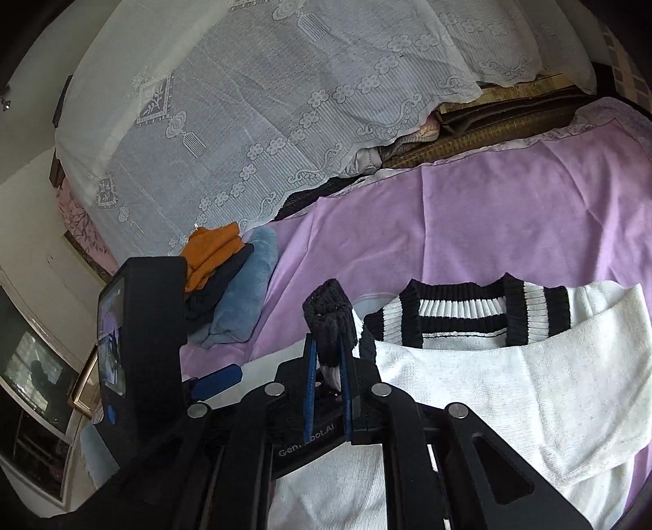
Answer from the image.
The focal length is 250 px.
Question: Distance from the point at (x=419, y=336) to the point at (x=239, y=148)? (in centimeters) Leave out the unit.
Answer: 61.8

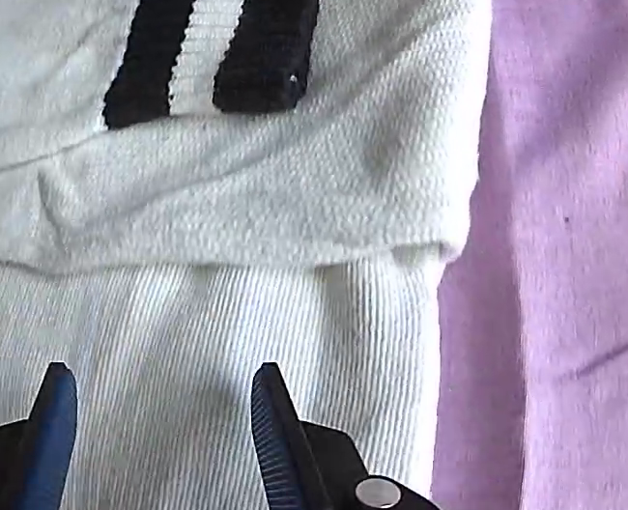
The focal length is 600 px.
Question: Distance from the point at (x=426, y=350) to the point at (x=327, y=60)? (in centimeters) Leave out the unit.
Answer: 9.0

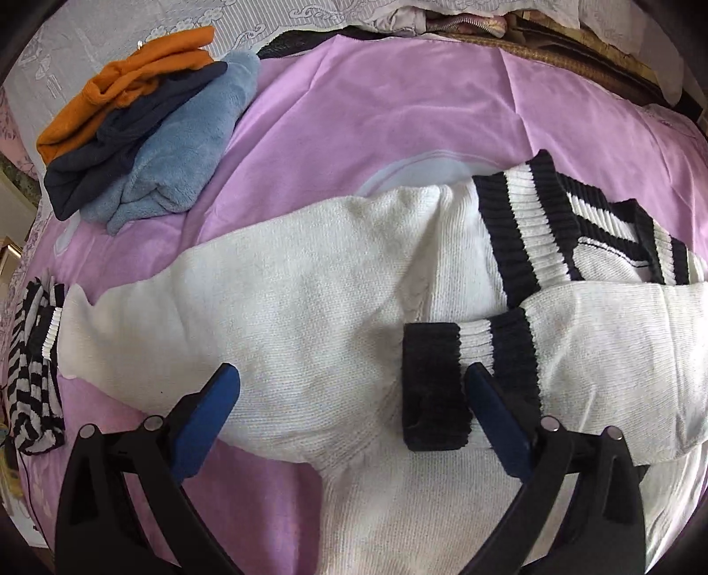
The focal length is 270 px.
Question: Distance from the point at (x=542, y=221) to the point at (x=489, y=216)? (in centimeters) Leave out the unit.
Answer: 3.6

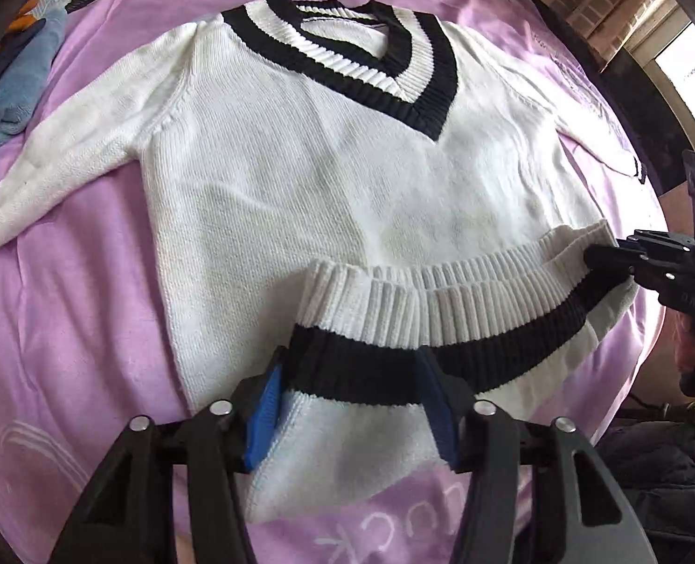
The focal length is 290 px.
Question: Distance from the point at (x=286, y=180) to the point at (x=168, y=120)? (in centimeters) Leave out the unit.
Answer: 8.0

